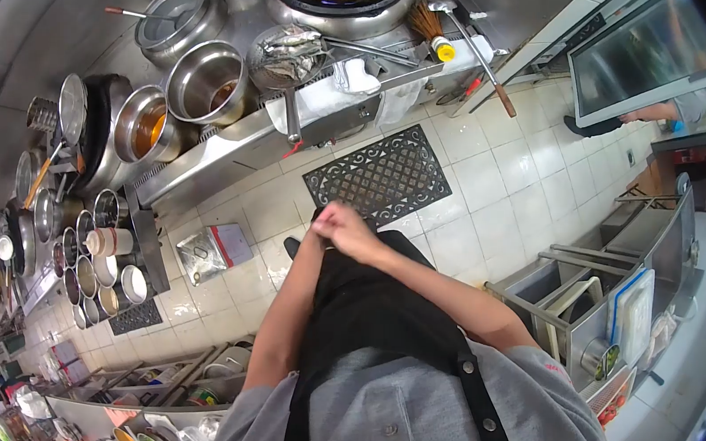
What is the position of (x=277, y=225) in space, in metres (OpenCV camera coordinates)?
(-0.433, 0.030, 1.523)

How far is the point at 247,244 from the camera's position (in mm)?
1484

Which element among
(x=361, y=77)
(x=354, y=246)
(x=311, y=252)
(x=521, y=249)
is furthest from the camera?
(x=521, y=249)

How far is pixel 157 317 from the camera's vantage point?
1.576 meters

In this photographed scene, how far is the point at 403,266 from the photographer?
0.449 metres

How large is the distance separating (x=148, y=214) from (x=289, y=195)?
33.79 inches

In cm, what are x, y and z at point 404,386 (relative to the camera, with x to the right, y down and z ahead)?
(5.5, 16.8, 23.8)

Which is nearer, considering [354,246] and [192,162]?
[354,246]

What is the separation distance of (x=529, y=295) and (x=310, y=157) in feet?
5.001

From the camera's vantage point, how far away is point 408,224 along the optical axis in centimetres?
151.7

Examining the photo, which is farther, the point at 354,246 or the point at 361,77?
the point at 361,77

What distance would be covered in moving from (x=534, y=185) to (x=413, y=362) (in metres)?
1.746

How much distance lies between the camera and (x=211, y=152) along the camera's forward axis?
708 millimetres

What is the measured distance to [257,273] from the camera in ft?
5.086

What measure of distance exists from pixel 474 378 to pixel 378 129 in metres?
1.422

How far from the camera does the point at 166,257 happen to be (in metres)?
1.542

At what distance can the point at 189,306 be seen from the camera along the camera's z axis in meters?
1.576

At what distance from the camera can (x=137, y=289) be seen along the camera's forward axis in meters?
0.644

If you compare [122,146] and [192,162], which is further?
[192,162]

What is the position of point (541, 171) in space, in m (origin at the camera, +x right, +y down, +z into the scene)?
(1.308, -0.348, 1.535)

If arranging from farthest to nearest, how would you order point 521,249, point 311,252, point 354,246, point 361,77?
point 521,249
point 361,77
point 311,252
point 354,246

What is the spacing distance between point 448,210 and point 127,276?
157.6cm

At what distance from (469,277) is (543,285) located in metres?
0.479
